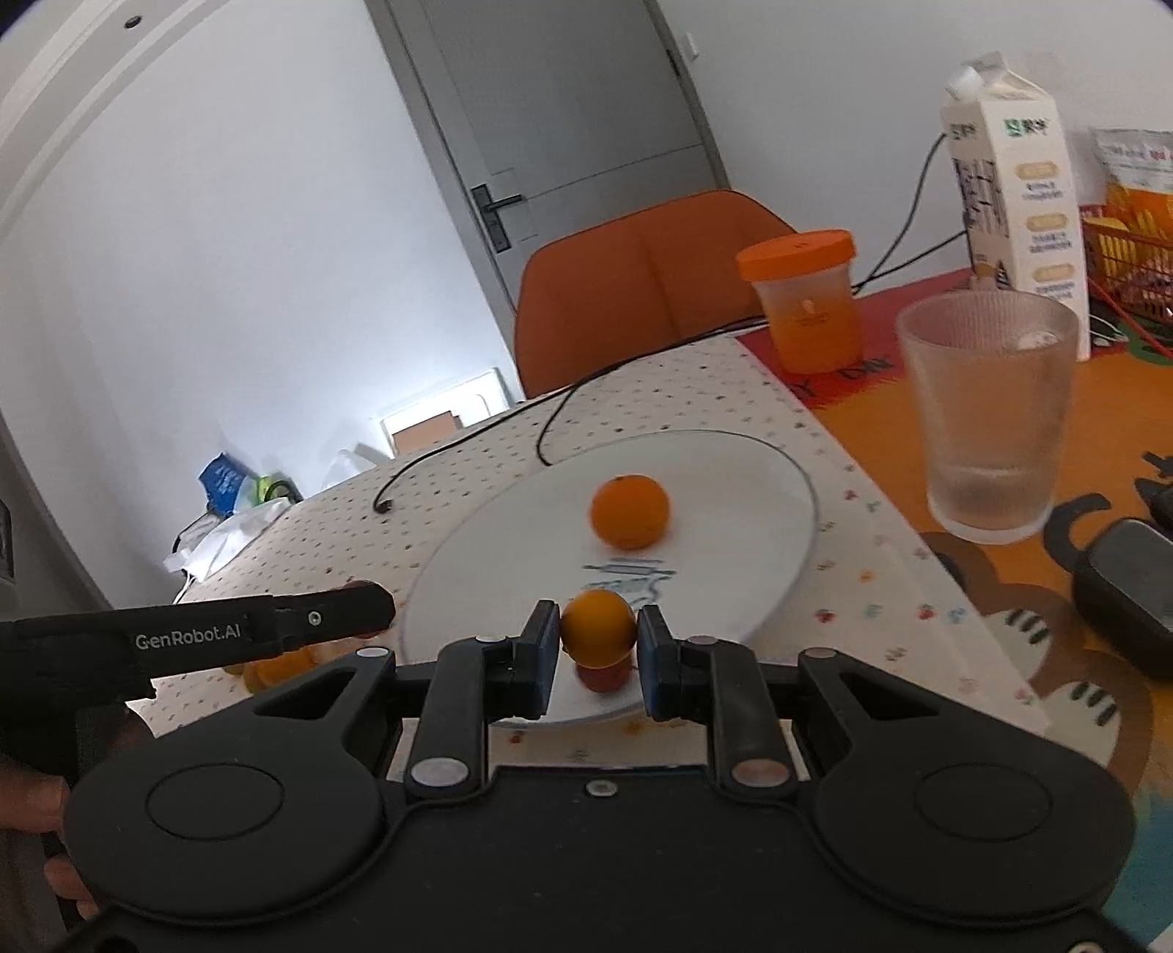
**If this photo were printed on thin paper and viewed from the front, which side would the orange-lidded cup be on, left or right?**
Right

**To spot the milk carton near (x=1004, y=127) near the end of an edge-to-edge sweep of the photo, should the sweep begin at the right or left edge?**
Left

